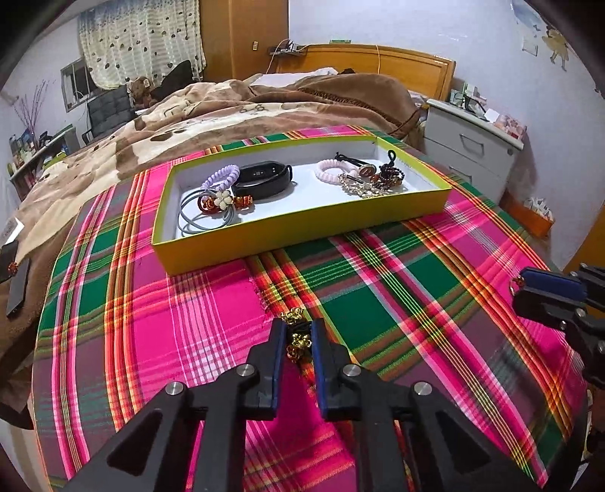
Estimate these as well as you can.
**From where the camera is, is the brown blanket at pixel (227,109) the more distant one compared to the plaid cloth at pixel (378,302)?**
yes

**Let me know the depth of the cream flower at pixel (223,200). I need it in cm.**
19

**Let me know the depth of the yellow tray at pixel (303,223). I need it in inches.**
7

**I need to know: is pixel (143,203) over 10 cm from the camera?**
yes

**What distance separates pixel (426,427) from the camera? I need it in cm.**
5

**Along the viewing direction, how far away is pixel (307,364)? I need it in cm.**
12

